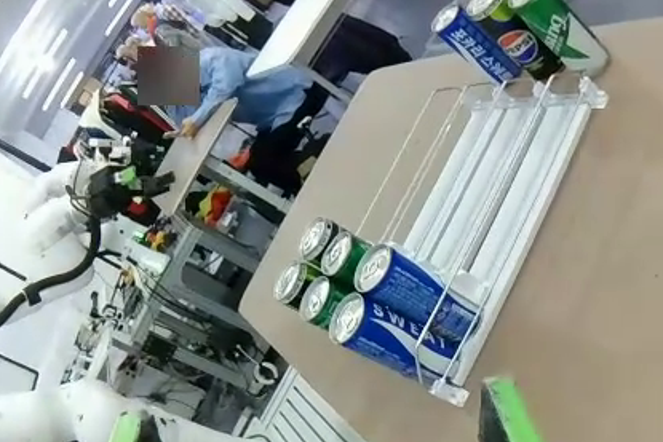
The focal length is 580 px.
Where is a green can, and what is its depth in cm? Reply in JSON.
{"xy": [323, 295], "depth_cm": 60.5}
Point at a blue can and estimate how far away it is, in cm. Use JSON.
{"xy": [387, 276], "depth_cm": 53.2}
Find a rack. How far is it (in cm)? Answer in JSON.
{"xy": [494, 179], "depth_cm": 69.2}
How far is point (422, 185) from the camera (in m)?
0.83
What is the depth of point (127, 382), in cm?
328.1
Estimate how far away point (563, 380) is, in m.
0.49
